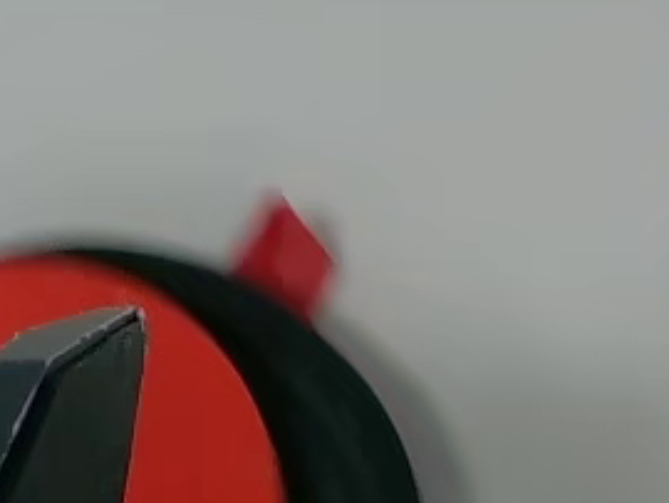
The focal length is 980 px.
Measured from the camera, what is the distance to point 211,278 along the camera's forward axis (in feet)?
0.63

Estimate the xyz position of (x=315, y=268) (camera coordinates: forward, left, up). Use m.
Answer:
(0.202, 0.004, -0.004)

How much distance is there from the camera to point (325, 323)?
0.645 ft

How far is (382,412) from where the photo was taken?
0.563 feet

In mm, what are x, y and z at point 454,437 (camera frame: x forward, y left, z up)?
(174, -21, -33)

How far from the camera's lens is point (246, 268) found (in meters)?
0.20

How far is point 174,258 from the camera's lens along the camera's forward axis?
0.20 metres

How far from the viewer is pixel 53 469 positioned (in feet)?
0.24

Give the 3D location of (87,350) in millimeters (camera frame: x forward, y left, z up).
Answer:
(84, 21, -8)

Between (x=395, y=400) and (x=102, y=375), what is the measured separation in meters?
0.10

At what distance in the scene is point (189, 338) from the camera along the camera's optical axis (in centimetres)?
18.1

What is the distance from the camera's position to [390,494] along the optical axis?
0.16 meters

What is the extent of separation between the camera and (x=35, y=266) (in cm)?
20.4
